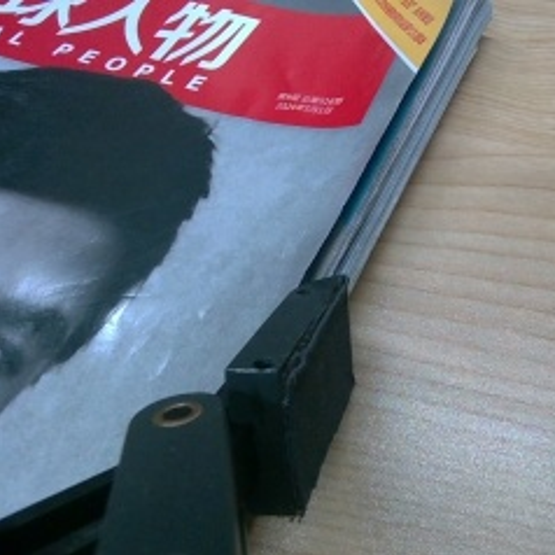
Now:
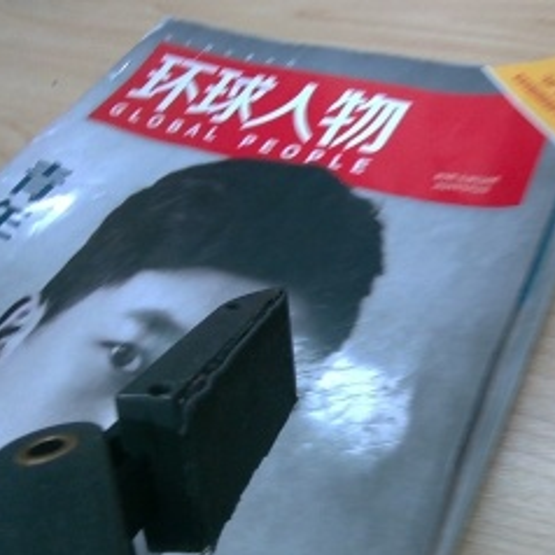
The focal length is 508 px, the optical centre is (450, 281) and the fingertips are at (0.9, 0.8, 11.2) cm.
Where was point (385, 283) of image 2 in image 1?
[210, 206]
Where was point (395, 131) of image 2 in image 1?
[239, 49]
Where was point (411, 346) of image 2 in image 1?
[229, 271]
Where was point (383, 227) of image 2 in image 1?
[214, 148]
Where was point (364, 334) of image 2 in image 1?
[179, 260]
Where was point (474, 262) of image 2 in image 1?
[306, 183]
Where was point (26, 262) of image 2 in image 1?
out of view
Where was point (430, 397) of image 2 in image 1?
[241, 324]
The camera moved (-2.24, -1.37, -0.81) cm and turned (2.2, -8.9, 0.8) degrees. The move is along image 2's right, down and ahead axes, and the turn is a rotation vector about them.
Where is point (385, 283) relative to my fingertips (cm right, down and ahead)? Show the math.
Match in image 1: (210, 206)
Lens distortion: small
With the camera's turn undone = (210, 206) rotated by (-2.2, 8.9, -0.8) degrees = (301, 232)
Shift in x = 301 - 385 = -84 px
Pixels from centre = 301 - 450 = -149 px
Depth = (focal length × move right - pixels from centre × move ahead) / shift = (508 × (-2.24) - (-149) × (-0.81)) / (-84) = (-1137.92 - 120.69) / (-84) = -1258.61 / (-84) = 15.0 cm
Right of the camera = (x - centre x) × depth / focal length = (385 - 450) × 15.0 / 508 = -1.9 cm
Down from the camera = (y - centre y) × depth / focal length = (283 - 281) × 15.0 / 508 = 0.1 cm
From the fingertips = (right, down, depth) - fingertips = (-1.9, 0.1, 15.0) - (0.9, 0.8, 11.2) = (-2.8, -0.7, 3.8) cm
Is that point where the fingertips would close? no
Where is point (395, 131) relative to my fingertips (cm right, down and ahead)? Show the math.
Match in image 1: (239, 49)
Lens distortion: small
With the camera's turn undone = (239, 49) rotated by (-2.2, 8.9, -0.8) degrees = (326, 85)
Shift in x = 326 - 395 = -69 px
Pixels from centre = 326 - 450 = -124 px
Depth = (focal length × move right - pixels from centre × move ahead) / shift = (508 × (-2.24) - (-124) × (-0.81)) / (-69) = (-1137.92 - 100.44) / (-69) = -1238.36 / (-69) = 17.9 cm
Right of the camera = (x - centre x) × depth / focal length = (395 - 450) × 17.9 / 508 = -1.9 cm
Down from the camera = (y - centre y) × depth / focal length = (131 - 281) × 17.9 / 508 = -5.3 cm
From the fingertips = (right, down, depth) - fingertips = (-1.9, -5.3, 17.9) - (0.9, 0.8, 11.2) = (-2.8, -6.1, 6.7) cm
Is that point where the fingertips would close? no
